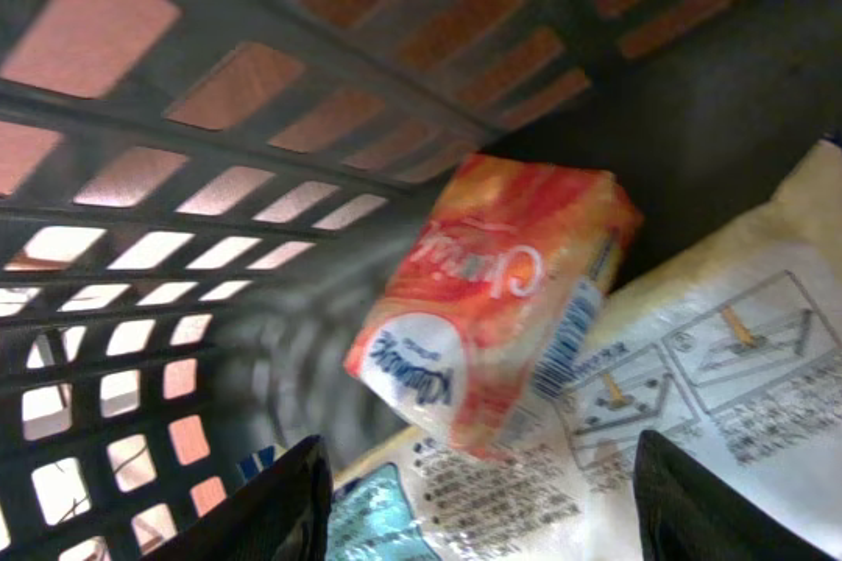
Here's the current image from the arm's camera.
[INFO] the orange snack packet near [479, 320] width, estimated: 54 millimeters
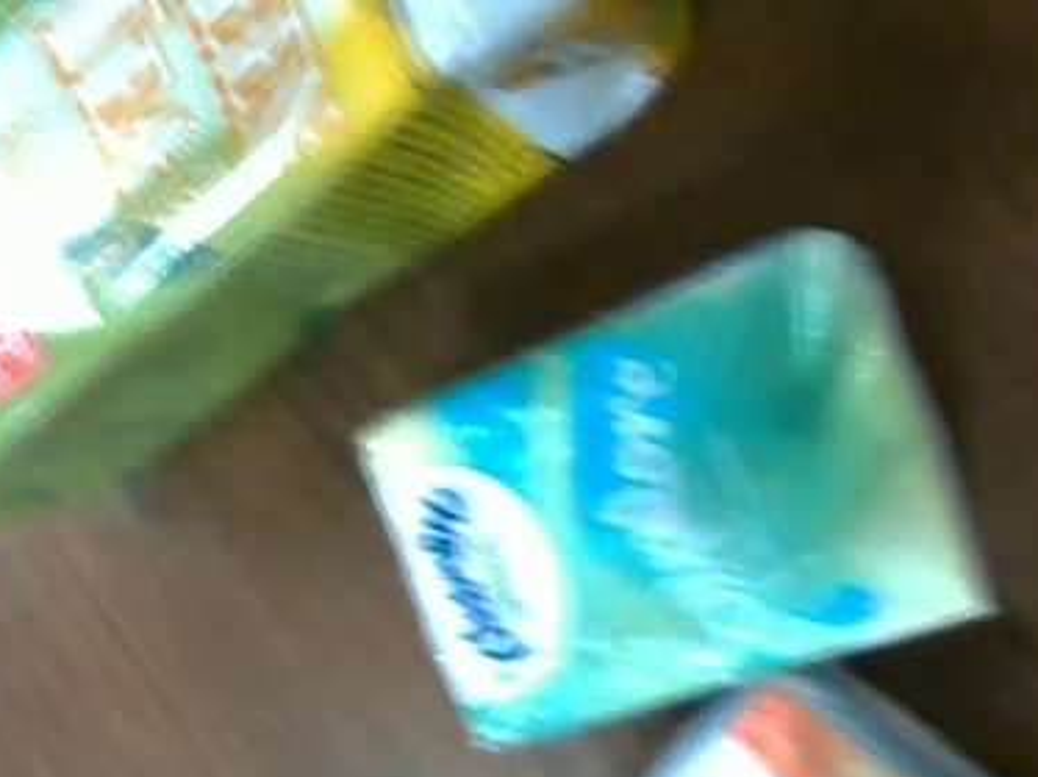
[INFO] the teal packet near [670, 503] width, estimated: 52 millimeters
